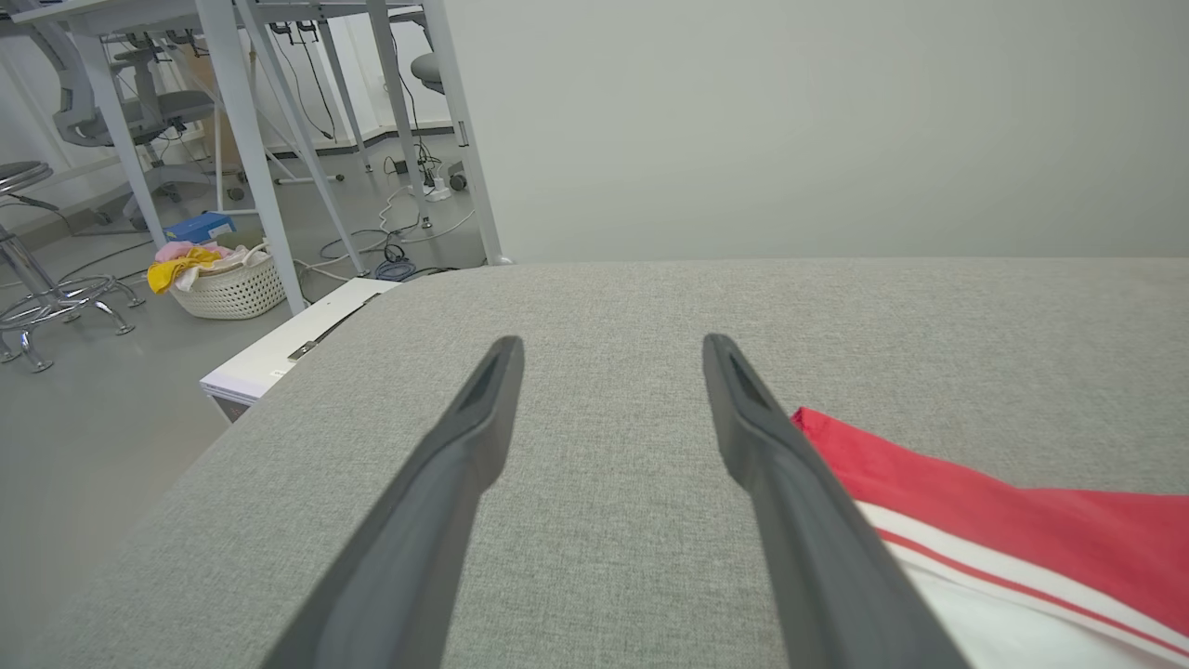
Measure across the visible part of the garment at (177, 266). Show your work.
Actual span ≈ 16.6 cm
Edge pixels: (149, 283), (208, 249)
Span in the image = sqrt((208 - 149)^2 + (283 - 249)^2) = 68 px
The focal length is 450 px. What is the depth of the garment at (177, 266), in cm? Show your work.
Depth = focal length * actual span / span in the image = 450 * 16.6 / 68 = 109.9 cm
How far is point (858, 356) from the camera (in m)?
0.283
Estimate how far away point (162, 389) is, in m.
1.040
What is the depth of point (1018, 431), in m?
0.222
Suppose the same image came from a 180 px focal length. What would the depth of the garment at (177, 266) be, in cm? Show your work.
Depth = focal length * actual span / span in the image = 180 * 16.6 / 68 = 43.9 cm
